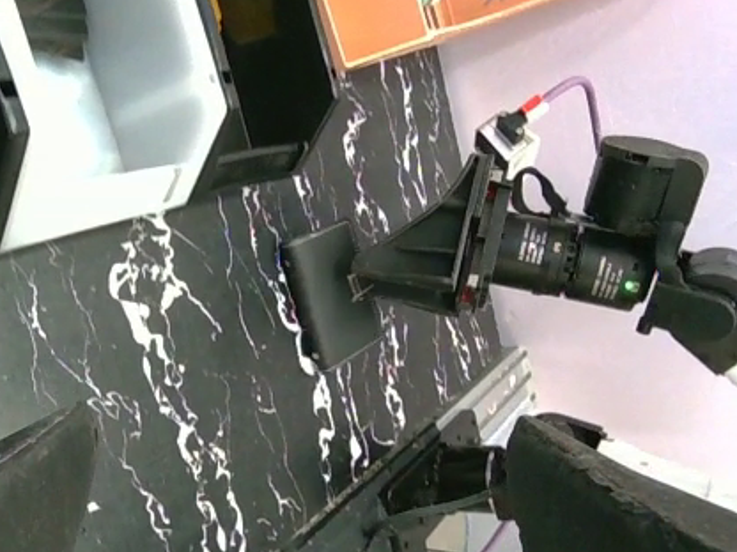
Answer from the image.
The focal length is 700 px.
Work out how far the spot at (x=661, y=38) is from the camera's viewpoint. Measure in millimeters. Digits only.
753
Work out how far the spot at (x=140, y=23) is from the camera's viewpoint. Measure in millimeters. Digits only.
361
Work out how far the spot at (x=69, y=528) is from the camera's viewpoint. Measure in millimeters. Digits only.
125
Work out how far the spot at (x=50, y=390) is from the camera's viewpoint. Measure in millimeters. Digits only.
332
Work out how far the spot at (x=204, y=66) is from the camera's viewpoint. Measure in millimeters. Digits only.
355
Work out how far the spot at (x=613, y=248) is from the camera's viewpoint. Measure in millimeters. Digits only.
496
